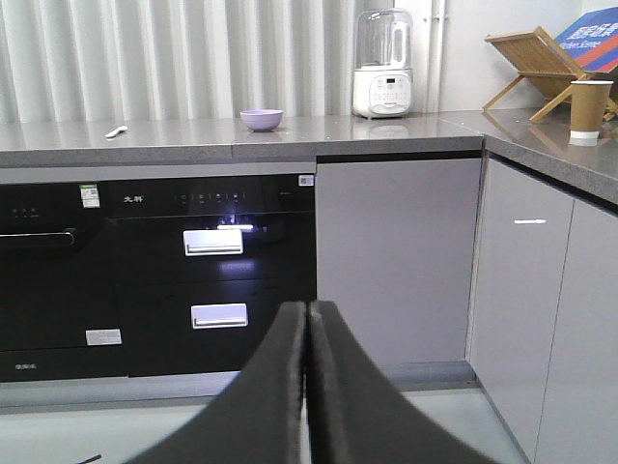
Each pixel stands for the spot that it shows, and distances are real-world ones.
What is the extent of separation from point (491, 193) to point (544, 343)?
1.378 feet

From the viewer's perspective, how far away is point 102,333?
139.8 cm

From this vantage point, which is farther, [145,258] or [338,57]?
[338,57]

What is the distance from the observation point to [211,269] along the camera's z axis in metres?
1.36

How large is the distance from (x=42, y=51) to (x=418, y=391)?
183.8 cm

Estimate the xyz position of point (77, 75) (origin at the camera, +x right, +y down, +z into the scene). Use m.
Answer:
(-0.892, -0.546, 1.875)

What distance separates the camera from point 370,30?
5.821 ft

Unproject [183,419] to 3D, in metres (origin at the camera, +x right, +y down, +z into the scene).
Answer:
(-0.380, 0.624, 1.486)

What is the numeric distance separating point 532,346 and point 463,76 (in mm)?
1149

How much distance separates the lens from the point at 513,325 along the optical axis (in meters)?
1.21

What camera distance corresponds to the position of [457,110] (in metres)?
1.93

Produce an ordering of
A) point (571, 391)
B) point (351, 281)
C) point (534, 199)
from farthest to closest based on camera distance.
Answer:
point (351, 281) > point (534, 199) > point (571, 391)

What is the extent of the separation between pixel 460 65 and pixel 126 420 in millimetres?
1711

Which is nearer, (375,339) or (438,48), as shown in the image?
(375,339)

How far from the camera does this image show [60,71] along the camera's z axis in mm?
1849

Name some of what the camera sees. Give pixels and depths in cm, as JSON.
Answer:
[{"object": "brown paper cup", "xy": [589, 110], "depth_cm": 116.6}, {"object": "small pale spoon", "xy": [117, 131], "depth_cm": 150.8}, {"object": "white blender", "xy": [383, 66], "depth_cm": 169.4}, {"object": "lilac bowl", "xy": [262, 118], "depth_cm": 144.2}, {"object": "wooden rack", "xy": [531, 53], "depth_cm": 156.9}]

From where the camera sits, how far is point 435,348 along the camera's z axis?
1.49 metres

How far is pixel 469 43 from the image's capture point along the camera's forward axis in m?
1.85
